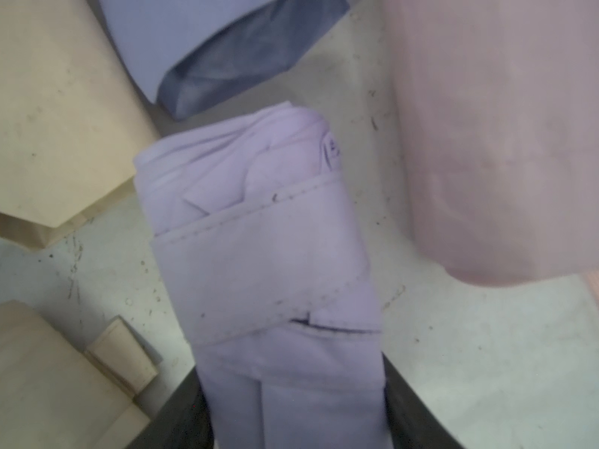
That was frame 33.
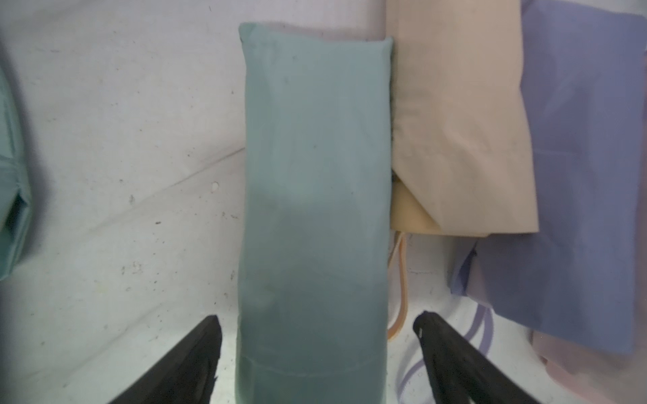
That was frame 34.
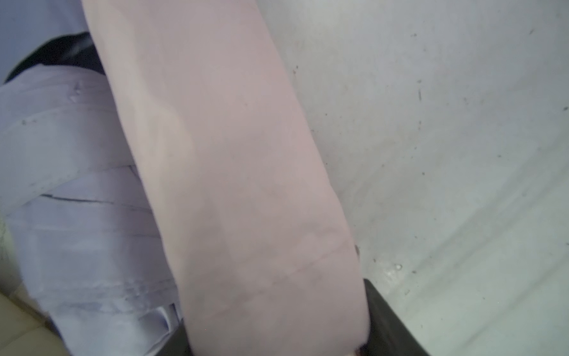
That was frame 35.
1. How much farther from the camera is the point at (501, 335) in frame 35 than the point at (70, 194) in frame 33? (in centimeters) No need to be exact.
2 cm
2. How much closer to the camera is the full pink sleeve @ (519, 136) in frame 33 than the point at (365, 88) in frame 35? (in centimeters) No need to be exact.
5 cm
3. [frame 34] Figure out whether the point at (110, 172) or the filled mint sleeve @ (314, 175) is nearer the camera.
the filled mint sleeve @ (314, 175)
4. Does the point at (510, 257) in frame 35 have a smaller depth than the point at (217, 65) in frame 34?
yes
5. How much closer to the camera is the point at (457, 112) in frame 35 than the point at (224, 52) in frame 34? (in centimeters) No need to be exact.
3 cm
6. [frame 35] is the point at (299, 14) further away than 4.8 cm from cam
yes
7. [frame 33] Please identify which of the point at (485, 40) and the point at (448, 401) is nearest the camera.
the point at (485, 40)
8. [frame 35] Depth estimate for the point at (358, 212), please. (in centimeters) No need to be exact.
12 cm
